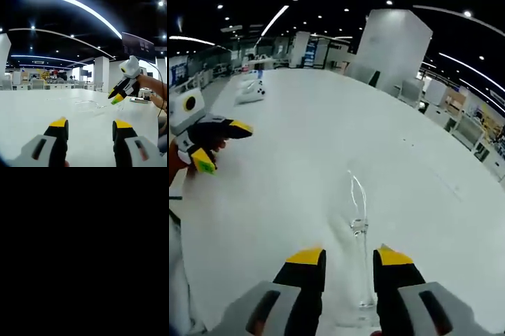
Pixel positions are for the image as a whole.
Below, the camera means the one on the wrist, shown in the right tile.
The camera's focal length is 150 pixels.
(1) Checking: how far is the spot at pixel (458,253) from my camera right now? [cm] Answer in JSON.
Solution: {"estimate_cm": 16.3}
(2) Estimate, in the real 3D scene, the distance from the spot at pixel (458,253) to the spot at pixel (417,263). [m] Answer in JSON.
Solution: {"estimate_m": 0.106}
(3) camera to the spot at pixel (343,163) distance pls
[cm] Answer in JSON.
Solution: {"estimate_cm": 27.9}
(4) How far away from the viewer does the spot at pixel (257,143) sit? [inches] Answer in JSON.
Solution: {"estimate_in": 11.0}
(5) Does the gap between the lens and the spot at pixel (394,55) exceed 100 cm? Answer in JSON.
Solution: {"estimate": true}
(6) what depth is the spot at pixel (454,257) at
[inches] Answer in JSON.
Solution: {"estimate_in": 6.2}
